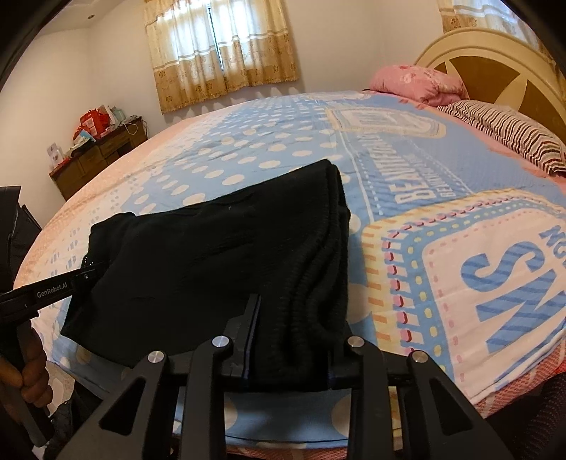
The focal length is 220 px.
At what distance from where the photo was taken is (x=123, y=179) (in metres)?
0.429

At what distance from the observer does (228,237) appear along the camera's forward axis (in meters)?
0.140

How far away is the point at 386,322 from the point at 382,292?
23 millimetres

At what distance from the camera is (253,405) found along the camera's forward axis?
3.91 inches

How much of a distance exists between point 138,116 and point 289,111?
2.331m

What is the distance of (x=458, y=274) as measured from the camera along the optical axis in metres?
0.118

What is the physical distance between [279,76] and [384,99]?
1464mm

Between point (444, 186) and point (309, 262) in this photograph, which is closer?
point (309, 262)

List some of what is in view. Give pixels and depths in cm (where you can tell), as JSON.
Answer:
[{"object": "striped pillow", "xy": [506, 138]}, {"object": "pink quilt", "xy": [417, 83], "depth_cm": 67.3}, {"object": "cream headboard", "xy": [495, 60]}, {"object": "pants", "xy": [198, 262], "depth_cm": 13.7}]

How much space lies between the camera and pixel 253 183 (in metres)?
0.264

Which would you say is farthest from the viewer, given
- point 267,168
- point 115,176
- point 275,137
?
point 115,176

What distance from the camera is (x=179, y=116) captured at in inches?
75.84

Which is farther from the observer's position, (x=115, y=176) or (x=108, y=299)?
(x=115, y=176)

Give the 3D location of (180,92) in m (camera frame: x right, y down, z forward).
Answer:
(-1.108, -1.589, 1.685)

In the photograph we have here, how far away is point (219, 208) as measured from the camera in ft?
0.516

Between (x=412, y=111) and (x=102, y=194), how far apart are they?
0.955 metres

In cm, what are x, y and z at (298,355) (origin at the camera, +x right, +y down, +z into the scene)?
(0.5, 4.2, 7.4)

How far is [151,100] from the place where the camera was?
1.725 metres
